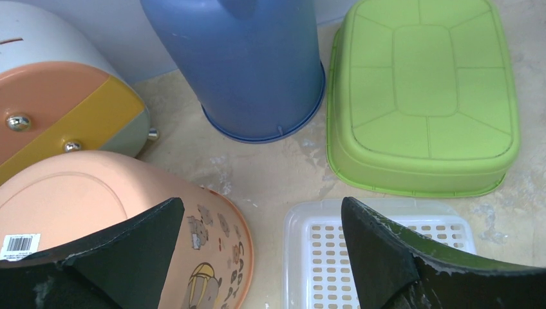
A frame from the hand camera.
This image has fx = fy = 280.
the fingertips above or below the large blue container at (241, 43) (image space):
Below
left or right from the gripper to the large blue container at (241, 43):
Left
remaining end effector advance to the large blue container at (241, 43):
21.3 centimetres
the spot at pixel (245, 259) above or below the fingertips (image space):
Below
